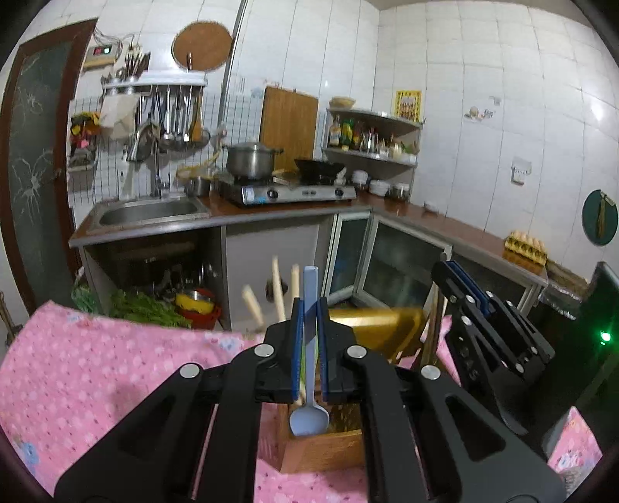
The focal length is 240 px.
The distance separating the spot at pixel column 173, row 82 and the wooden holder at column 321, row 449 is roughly 1.4 m.
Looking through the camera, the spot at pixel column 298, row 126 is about 1.5 m away.
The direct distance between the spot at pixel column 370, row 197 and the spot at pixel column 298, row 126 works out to 0.7 m.
